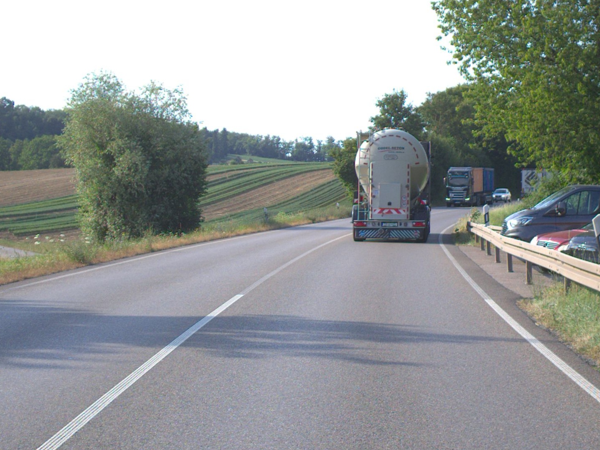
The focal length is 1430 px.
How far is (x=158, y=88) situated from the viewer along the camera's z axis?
70768 mm

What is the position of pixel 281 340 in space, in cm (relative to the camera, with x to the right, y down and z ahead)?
(-19, 120, 1499)

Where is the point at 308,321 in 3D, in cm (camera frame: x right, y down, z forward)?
(10, 116, 1742)

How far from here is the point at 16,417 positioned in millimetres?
9885

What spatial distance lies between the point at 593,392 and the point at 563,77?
102ft

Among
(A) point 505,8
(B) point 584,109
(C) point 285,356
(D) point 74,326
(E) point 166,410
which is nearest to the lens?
(E) point 166,410

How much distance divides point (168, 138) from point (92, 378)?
58.4 metres

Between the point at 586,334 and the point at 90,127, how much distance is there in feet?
187

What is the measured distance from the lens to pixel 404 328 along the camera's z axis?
652 inches

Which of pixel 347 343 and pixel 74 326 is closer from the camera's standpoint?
pixel 347 343

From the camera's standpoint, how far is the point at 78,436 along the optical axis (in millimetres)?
9088

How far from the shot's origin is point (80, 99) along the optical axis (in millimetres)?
72510

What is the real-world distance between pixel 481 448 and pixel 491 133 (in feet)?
124

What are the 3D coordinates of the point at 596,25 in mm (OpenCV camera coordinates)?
(8357, -5603, 40225)

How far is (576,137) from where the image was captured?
4226 cm

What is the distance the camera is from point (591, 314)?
666 inches

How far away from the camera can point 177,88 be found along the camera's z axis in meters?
72.8

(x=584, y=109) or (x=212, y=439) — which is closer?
(x=212, y=439)

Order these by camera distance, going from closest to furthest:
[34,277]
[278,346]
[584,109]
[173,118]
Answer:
1. [278,346]
2. [34,277]
3. [584,109]
4. [173,118]

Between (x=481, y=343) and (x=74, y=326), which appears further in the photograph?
(x=74, y=326)

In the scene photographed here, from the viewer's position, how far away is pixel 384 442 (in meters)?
8.87

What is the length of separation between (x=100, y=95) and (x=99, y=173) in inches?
179

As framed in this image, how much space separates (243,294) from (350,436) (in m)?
12.6
